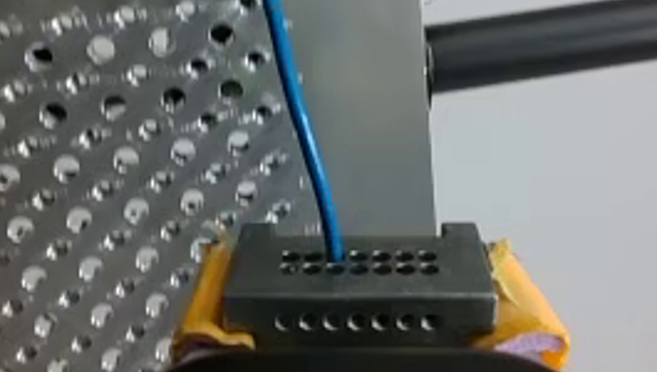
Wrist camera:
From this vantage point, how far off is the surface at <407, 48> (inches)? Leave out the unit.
10.5

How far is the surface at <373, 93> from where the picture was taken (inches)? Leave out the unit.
10.7

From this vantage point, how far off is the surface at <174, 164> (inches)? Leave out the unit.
10.5

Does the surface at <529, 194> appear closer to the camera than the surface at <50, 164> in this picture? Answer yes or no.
No

